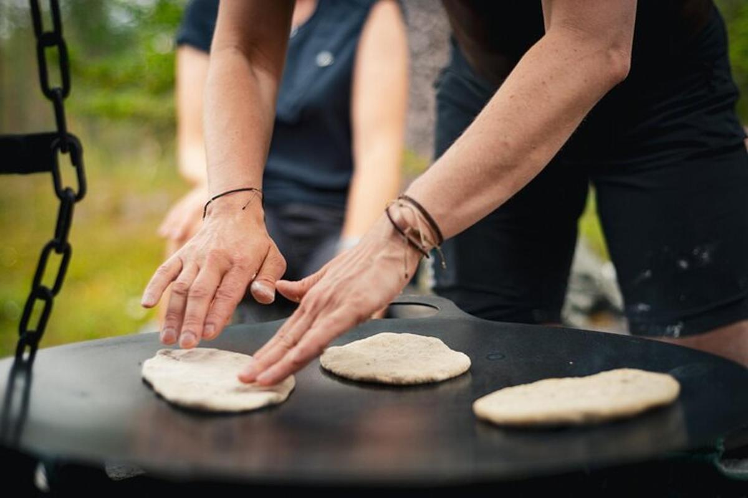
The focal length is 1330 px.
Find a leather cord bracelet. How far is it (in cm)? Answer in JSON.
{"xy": [418, 230], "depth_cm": 113.6}
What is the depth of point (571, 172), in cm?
151.2
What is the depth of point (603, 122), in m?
1.46
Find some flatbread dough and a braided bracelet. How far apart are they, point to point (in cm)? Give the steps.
Flatbread dough: pixel (577, 398), depth ≈ 106.3 cm
Braided bracelet: pixel (233, 191), depth ≈ 130.8 cm
Difference across the image ≈ 34.7 cm
Depth difference = 130.8 - 106.3 = 24.5 cm
Total distance = sqrt(difference across the image^2 + depth difference^2) = sqrt(34.7^2 + 24.5^2) = 42.5 cm
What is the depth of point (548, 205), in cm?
153.3
